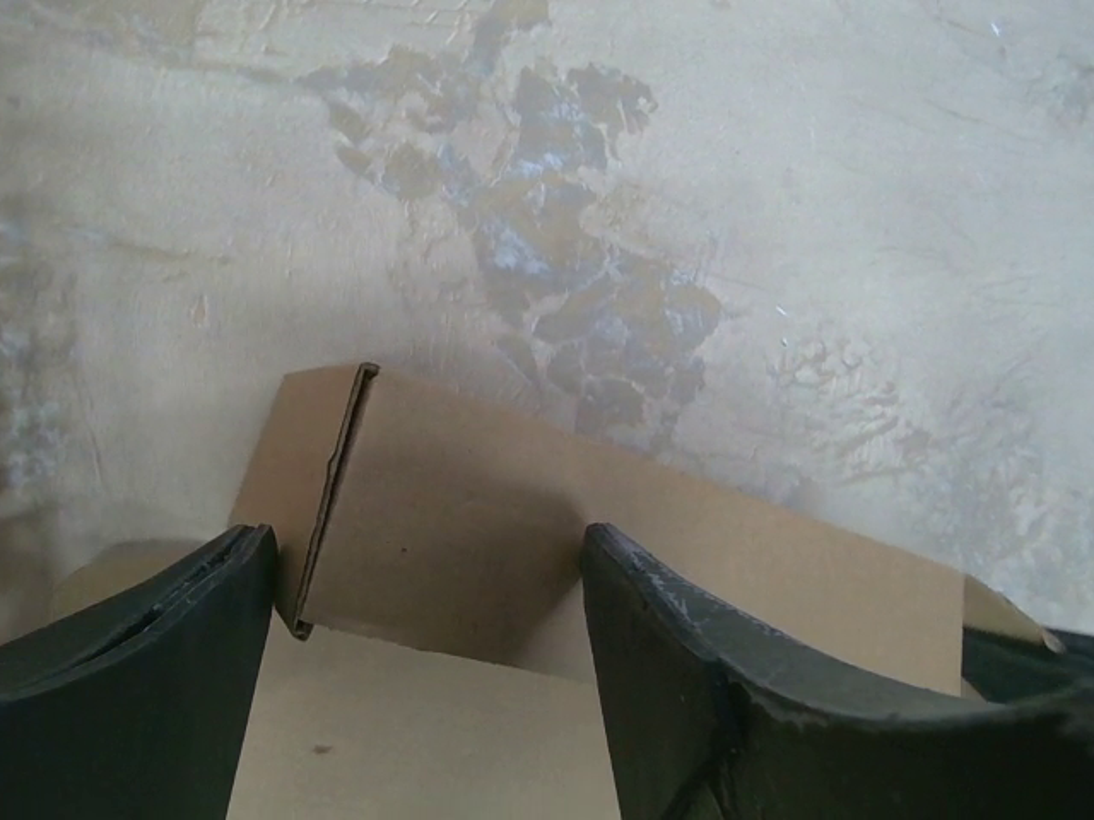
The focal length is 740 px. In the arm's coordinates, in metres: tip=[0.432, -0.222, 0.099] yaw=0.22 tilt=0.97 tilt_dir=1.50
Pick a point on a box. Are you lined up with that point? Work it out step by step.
Box: pixel (426, 494)
Where the gripper would land if lowered vertically: (427, 541)
Offset right in the image ≈ -0.006 m
Offset up in the image ≈ 0.010 m
Image right, in the arm's axes = (cos(yaw), sin(yaw)) = (cos(0.22), sin(0.22)) = (0.976, 0.218)
Image up, in the arm's axes = (-sin(yaw), cos(yaw)) = (-0.218, 0.976)
Move = offset right × image right + offset up × image up = -0.006 × (0.976, 0.218) + 0.010 × (-0.218, 0.976) = (-0.008, 0.008) m
New position = tip + move = (0.432, -0.222) + (-0.008, 0.008) = (0.424, -0.214) m
Length of the move = √((-0.008)² + 0.008²) = 0.011 m
Lined up (within 0.02 m)? 0.011 < 0.02, so yes
